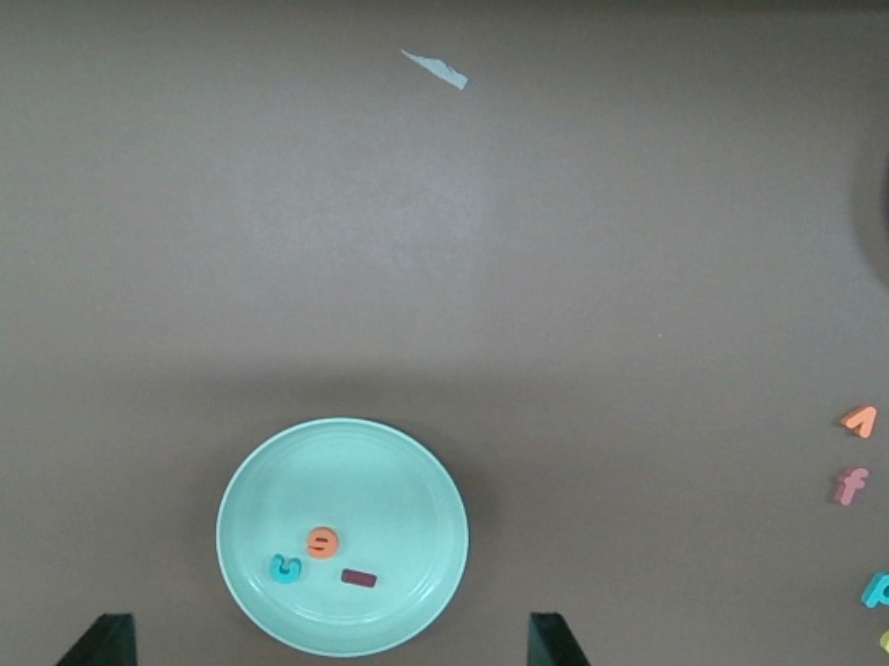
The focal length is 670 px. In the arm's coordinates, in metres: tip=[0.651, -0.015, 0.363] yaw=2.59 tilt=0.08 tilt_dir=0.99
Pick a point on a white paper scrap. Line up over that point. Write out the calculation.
White paper scrap: pixel (436, 67)
Going straight down, the gripper lands at: (364, 377)
Offset right in the picture ≈ 0.058 m
Offset up in the picture ≈ 0.233 m
Picture right, in the arm's axes = (cos(yaw), sin(yaw)) = (cos(2.59), sin(2.59)) = (-0.852, 0.524)
Picture up, in the arm's axes = (-sin(yaw), cos(yaw)) = (-0.524, -0.852)
Move = offset right · picture right + offset up · picture up = 0.058 · (-0.852, 0.524) + 0.233 · (-0.524, -0.852) = (-0.172, -0.168) m
New position = tip + move = (0.651, -0.015) + (-0.172, -0.168) = (0.479, -0.183) m
Distance to move = √((-0.172)² + (-0.168)²) = 0.240 m
Lined up before the move (within 0.02 m)? 0.240 ≥ 0.02, so no
